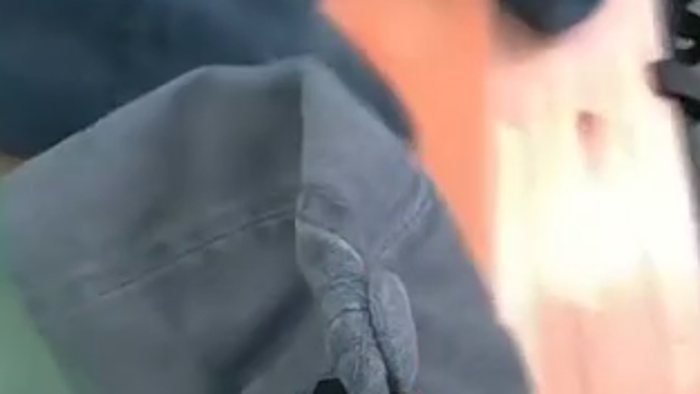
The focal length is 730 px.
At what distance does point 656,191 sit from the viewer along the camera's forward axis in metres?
0.461

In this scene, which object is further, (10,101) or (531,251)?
(531,251)

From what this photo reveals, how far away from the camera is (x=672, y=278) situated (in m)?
0.434

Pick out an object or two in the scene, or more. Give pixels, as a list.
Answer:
- fabric [231, 254]

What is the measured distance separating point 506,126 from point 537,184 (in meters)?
0.037

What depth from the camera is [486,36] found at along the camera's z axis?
1.438 ft

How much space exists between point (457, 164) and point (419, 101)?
38mm

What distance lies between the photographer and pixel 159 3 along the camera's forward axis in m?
0.216

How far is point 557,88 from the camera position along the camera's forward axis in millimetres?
456

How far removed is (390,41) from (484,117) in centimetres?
6.6

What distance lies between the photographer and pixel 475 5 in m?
0.442

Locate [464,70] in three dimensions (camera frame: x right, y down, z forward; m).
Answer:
(0.061, -0.068, 0.416)

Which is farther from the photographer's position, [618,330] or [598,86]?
[598,86]

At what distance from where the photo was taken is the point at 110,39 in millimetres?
211

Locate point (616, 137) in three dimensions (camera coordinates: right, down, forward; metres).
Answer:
(0.160, -0.035, 0.464)

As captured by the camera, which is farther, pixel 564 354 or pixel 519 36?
pixel 519 36

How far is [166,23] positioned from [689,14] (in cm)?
65.9

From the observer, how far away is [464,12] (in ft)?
1.432
